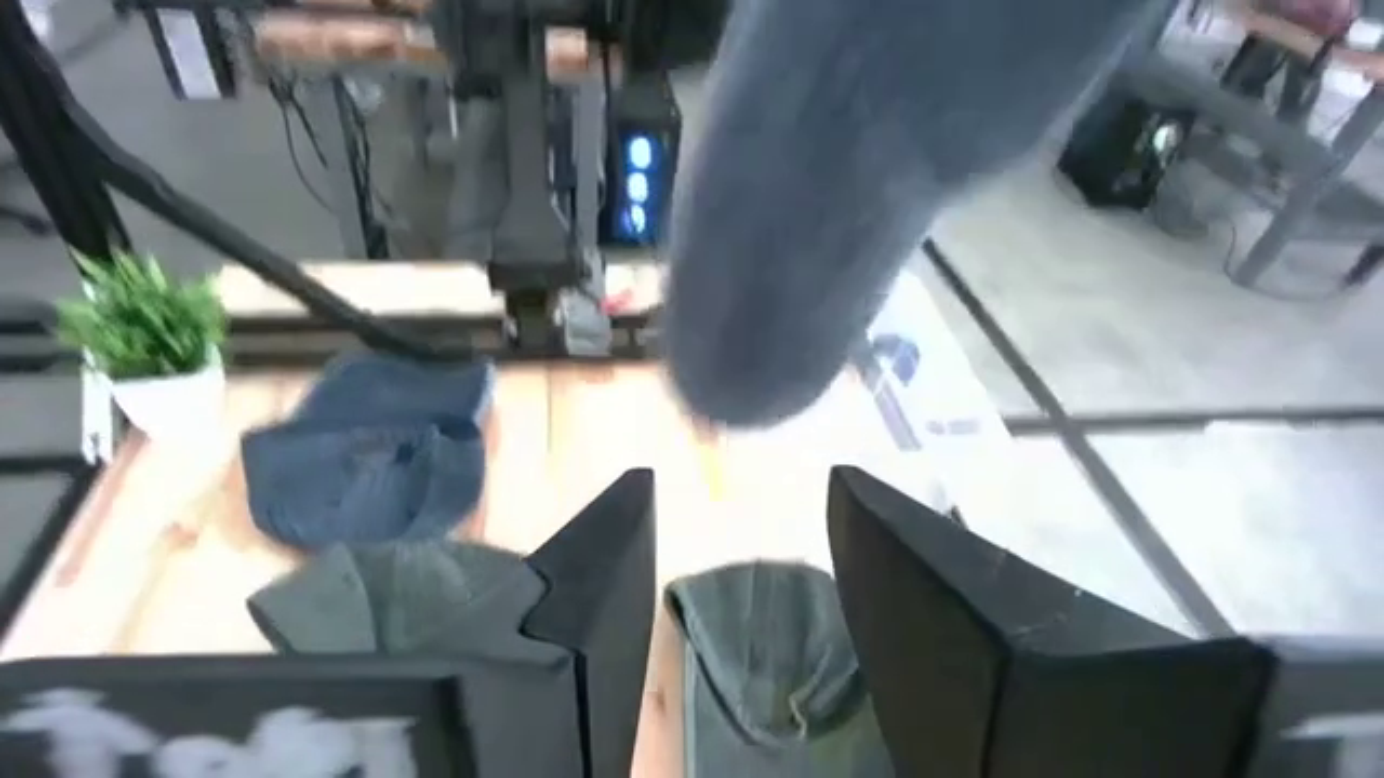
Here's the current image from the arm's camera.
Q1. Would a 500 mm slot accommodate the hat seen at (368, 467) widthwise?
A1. yes

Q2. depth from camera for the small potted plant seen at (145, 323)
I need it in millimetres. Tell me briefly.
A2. Looks like 550 mm.

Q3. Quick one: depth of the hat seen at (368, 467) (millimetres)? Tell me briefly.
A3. Around 595 mm.

